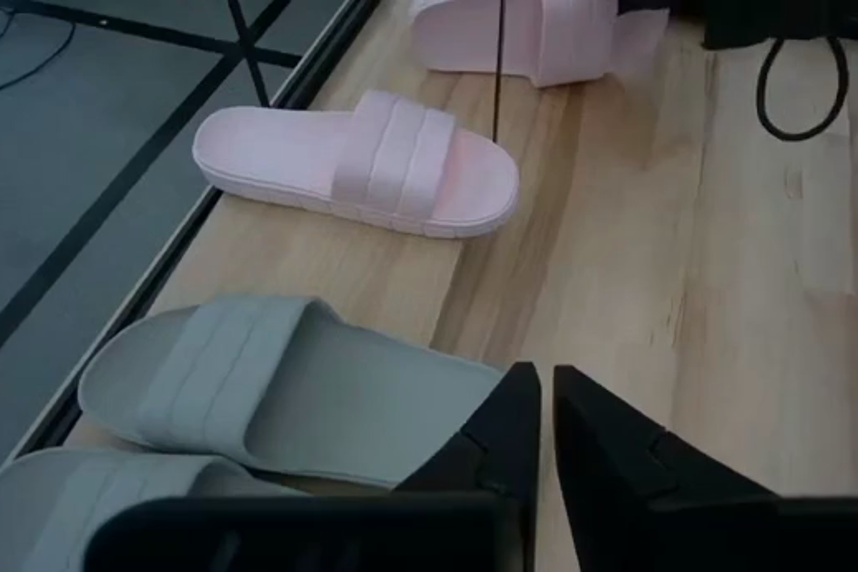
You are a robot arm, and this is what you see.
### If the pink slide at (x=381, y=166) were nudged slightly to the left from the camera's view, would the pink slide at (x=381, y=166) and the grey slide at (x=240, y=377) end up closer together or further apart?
closer together

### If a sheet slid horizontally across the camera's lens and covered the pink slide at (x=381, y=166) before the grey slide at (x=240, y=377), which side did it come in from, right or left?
right

